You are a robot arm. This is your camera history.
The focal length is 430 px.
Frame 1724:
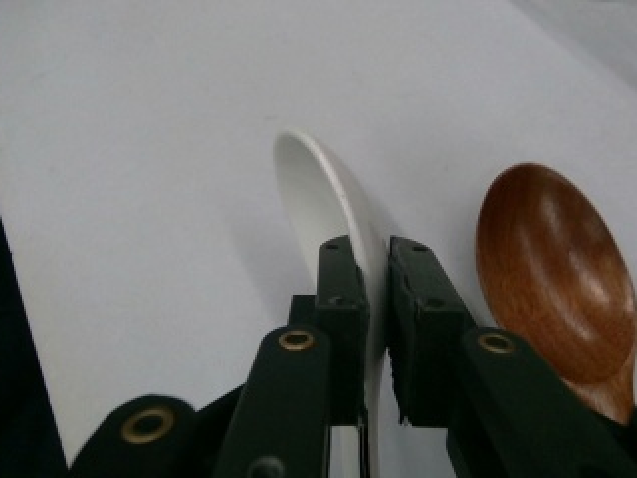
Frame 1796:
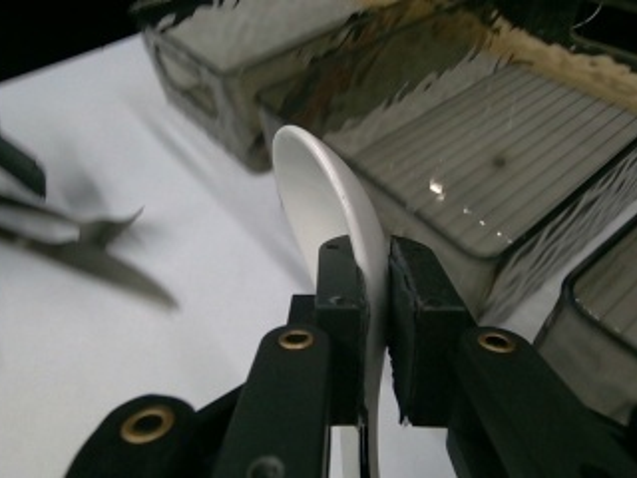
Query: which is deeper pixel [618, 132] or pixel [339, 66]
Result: Pixel [618, 132]
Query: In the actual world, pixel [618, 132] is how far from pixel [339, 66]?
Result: About 7.9 inches
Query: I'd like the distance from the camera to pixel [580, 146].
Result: About 11.3 inches
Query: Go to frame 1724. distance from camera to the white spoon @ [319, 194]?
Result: About 5.6 inches
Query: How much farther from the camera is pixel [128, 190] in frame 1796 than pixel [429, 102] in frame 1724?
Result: 5.5 inches
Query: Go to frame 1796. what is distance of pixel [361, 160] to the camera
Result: About 11.9 inches
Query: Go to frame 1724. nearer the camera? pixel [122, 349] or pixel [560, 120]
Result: Pixel [122, 349]
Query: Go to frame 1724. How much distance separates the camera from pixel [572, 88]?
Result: About 6.5 inches
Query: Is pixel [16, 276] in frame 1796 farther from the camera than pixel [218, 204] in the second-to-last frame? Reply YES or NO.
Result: YES
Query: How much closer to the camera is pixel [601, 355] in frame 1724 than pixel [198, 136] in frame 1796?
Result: 9.0 inches
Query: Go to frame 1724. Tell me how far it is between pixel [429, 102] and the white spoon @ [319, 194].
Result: About 2.5 inches
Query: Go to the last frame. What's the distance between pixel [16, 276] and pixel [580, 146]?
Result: About 14.7 inches
